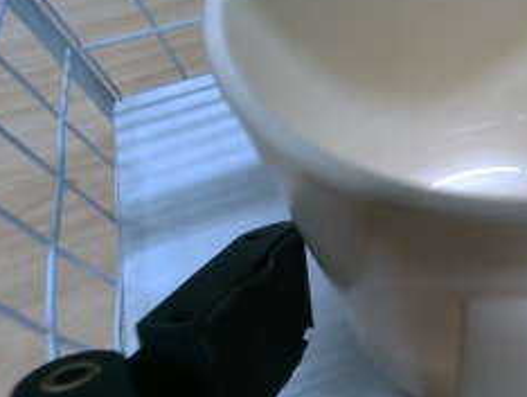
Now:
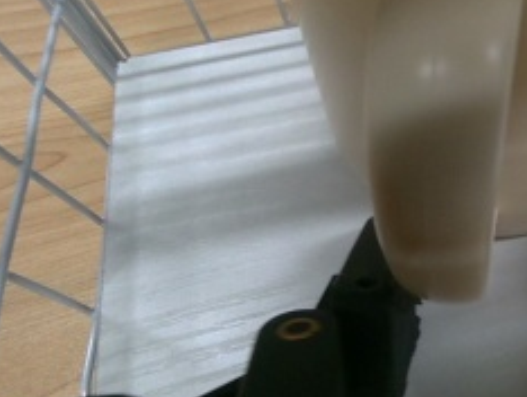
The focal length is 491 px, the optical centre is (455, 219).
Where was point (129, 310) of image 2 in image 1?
[145, 281]
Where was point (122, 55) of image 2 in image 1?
[117, 97]
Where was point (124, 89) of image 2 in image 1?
[122, 121]
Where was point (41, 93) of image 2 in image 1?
[64, 126]
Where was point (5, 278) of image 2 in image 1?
[57, 253]
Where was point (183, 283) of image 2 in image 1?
[184, 256]
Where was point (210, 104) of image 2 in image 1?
[193, 125]
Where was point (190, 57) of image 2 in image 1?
[173, 92]
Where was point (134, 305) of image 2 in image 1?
[147, 276]
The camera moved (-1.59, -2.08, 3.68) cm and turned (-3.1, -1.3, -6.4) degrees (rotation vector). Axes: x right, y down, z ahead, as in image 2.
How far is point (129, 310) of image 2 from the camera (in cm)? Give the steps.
Match in image 1: (145, 281)
Lens distortion: small
Corrected for the turn = (145, 281) rotated by (3.1, 1.3, 6.4) degrees = (158, 220)
Disparity in y = 220 - 310 = -90 px
Pixels from centre = 220 - 219 = 1 px
Depth = (focal length × move down - pixels from centre × move ahead) / disparity = (491 × (-2.08) - 1 × 3.68) / (-90) = (-1021.28 - 3.68) / (-90) = -1024.96 / (-90) = 11.4 cm
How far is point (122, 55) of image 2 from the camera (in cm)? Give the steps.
Match in image 1: (117, 97)
Lens distortion: small
Corrected for the turn = (117, 97) rotated by (3.1, 1.3, 6.4) degrees = (145, 34)
Disparity in x = 145 - 122 = 23 px
Pixels from centre = 145 - 455 = -310 px
Depth = (focal length × move right - pixels from centre × move ahead) / disparity = (491 × (-1.59) - (-310) × 3.68) / 23 = (-780.69 - (-1140.8)) / 23 = 360.11 / 23 = 15.7 cm
